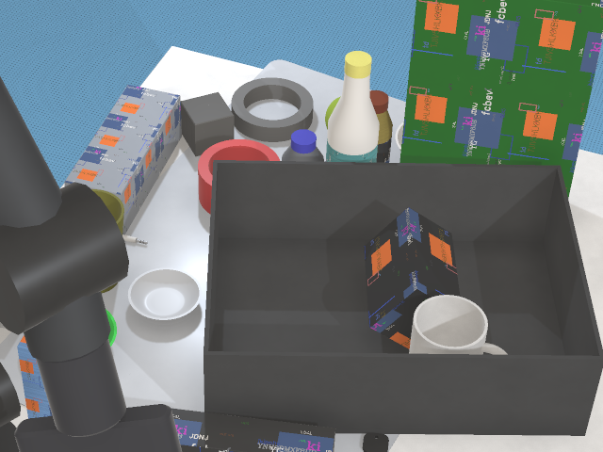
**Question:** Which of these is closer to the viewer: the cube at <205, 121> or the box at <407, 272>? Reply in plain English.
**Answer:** The box sits closer.

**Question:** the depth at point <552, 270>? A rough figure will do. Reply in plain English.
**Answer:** 5 feet or so.

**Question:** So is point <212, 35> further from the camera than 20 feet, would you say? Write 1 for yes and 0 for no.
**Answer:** 0

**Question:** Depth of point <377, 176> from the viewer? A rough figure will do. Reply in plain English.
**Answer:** It's roughly 5 feet from the lens.

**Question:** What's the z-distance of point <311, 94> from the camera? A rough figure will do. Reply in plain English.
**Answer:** That's 6 feet.

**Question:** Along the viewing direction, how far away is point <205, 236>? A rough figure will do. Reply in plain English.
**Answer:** Roughly 6 feet from the viewpoint.

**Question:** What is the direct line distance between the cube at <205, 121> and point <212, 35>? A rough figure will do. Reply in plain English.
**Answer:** Looks like 6 feet.

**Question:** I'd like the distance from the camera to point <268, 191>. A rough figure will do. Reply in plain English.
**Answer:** Close to 5 feet.

